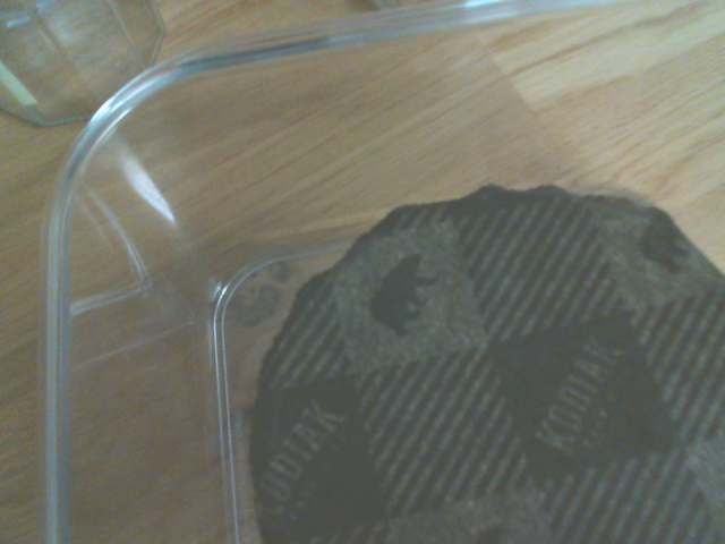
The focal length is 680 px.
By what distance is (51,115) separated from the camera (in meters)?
0.236

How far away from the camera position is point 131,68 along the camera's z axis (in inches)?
9.24
